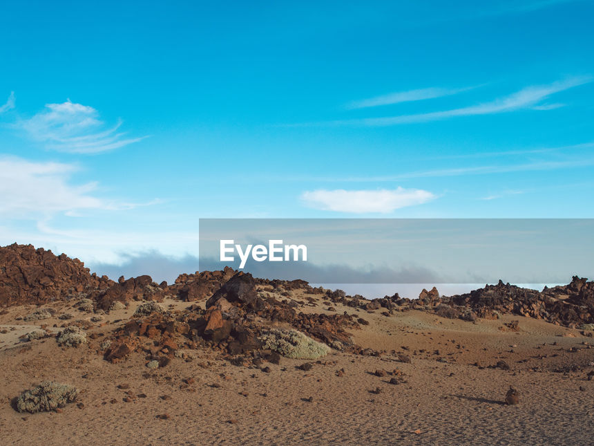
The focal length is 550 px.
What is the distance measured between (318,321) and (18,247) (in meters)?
29.3

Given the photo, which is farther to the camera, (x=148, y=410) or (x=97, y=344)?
(x=97, y=344)

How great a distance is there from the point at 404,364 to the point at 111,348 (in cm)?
1157

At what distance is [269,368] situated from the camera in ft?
65.9

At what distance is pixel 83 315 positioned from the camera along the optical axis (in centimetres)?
3325

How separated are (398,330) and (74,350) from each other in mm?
18648

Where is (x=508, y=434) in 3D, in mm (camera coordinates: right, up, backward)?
(5034, -5055, -12617)

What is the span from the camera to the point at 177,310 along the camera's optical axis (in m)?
30.4

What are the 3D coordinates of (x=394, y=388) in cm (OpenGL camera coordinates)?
(336, -572, -1858)

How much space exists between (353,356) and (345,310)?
12.9 meters

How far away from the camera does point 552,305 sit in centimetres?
4178

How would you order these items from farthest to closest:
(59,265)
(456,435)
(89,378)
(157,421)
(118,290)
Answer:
(59,265)
(118,290)
(89,378)
(157,421)
(456,435)

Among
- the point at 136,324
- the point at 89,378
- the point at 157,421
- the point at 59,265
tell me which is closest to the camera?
the point at 157,421

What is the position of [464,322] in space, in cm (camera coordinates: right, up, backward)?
(1162, -693, -3722)

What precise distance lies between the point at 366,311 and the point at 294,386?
62.1 ft

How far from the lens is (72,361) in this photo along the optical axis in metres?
19.9

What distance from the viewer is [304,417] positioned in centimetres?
1528

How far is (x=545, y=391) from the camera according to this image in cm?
1771

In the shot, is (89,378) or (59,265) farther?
(59,265)

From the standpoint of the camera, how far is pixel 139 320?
2328 centimetres

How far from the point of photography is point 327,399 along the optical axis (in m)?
17.1

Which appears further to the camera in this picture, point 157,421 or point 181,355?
point 181,355

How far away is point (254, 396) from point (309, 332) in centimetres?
838
